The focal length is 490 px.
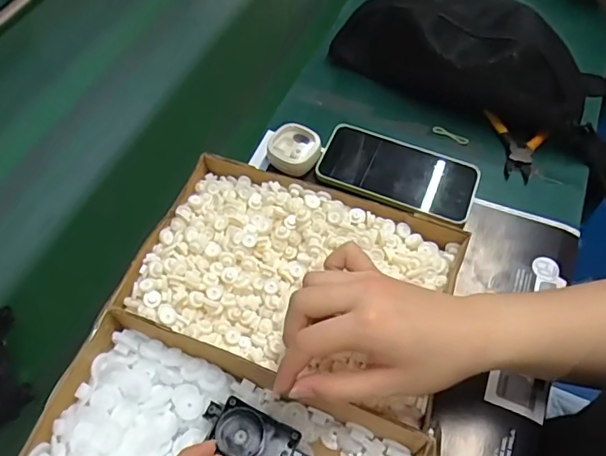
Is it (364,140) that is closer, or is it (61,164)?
(364,140)

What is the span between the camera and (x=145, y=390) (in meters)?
0.36

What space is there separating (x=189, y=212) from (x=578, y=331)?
1.021 ft

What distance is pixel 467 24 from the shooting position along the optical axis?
19.60 inches

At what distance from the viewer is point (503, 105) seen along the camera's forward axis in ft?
1.67

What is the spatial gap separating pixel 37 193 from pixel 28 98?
197 millimetres

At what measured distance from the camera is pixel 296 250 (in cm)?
43.1

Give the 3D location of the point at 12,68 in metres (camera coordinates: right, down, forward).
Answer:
(-0.525, -0.288, 0.878)

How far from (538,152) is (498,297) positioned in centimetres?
24.6

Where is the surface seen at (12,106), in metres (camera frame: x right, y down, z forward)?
(-0.549, -0.229, 0.919)

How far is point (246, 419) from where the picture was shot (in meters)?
0.37

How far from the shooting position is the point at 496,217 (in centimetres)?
48.5

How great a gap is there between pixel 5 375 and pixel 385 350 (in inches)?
12.55

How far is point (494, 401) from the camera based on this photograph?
1.282ft

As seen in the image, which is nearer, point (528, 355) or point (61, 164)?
point (528, 355)

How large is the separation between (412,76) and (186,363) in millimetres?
375

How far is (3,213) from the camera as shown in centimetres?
98.6

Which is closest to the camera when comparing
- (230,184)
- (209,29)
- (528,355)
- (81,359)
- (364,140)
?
(528,355)

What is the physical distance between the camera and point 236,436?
36.2 cm

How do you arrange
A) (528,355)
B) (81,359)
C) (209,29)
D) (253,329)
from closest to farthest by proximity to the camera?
(528,355), (81,359), (253,329), (209,29)

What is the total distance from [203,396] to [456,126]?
378 millimetres

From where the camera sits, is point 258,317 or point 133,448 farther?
point 258,317

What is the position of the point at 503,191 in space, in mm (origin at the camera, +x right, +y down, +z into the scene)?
(206, -38, 500)
